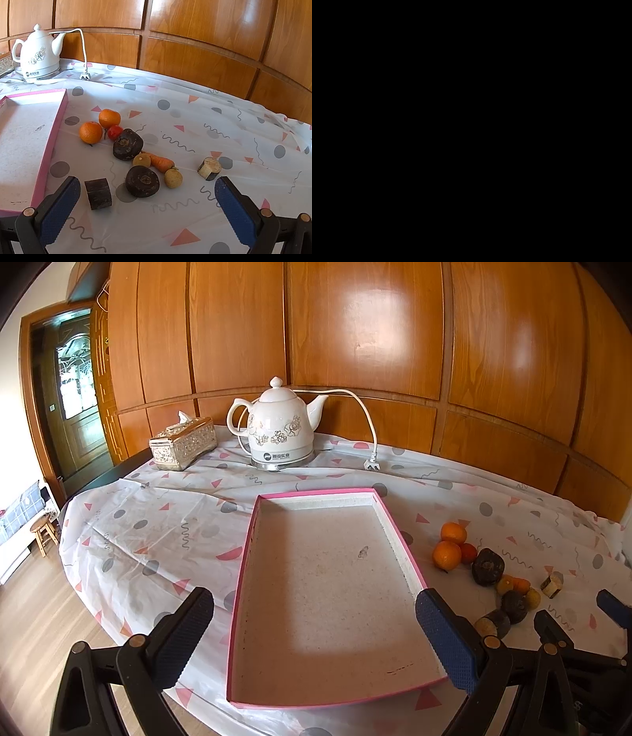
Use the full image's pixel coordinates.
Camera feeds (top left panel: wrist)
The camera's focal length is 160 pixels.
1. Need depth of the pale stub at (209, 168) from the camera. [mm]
237 millimeters
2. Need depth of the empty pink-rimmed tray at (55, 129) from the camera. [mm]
237 millimeters
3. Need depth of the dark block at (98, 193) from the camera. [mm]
159 millimeters
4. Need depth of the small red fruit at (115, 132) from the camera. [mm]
266 millimeters
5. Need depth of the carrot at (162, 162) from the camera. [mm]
238 millimeters
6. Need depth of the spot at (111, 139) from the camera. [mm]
268 millimeters
